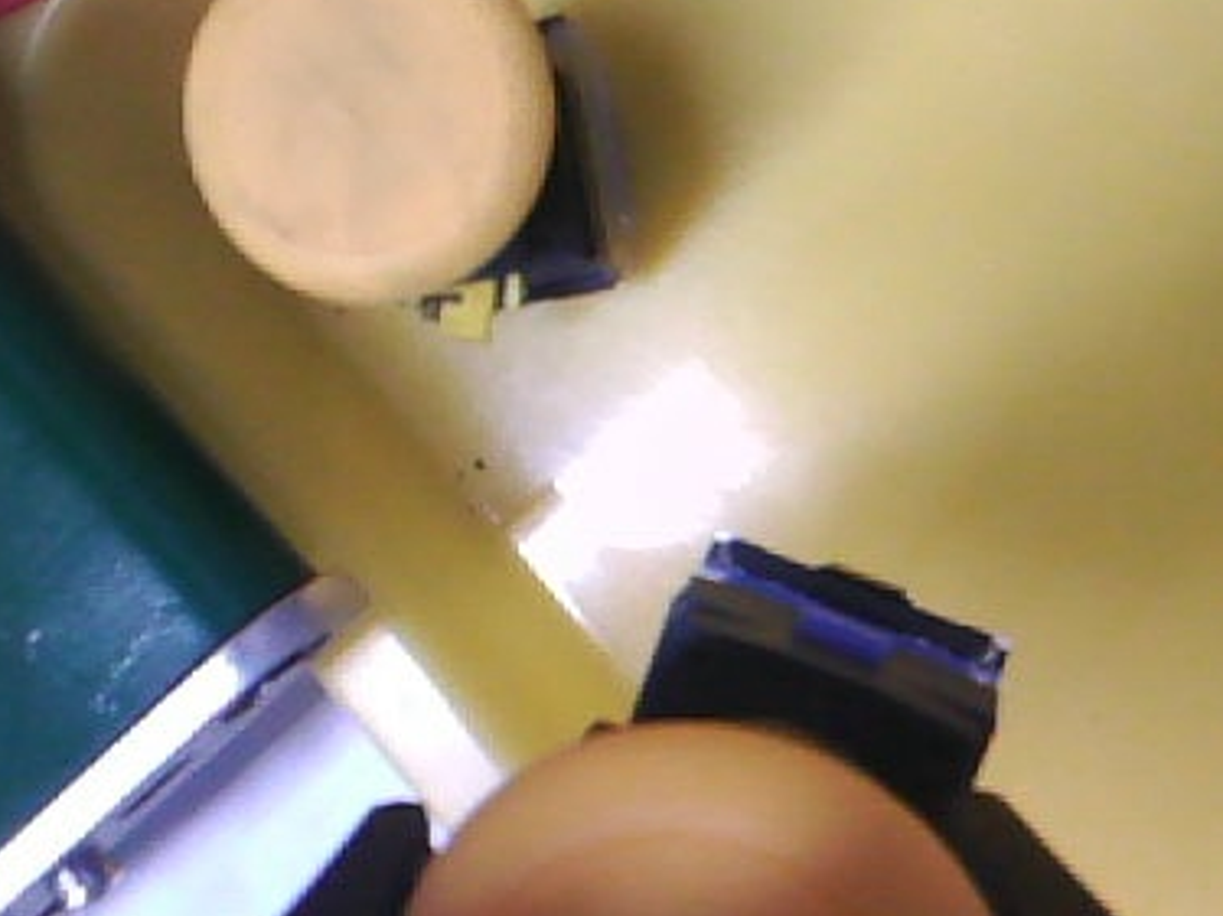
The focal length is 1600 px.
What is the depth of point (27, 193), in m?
0.22
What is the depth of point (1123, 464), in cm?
23.0
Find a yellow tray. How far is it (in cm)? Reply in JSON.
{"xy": [1038, 311], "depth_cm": 23.0}
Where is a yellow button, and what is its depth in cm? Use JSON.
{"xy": [366, 109], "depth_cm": 16.2}
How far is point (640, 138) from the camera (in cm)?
23.6
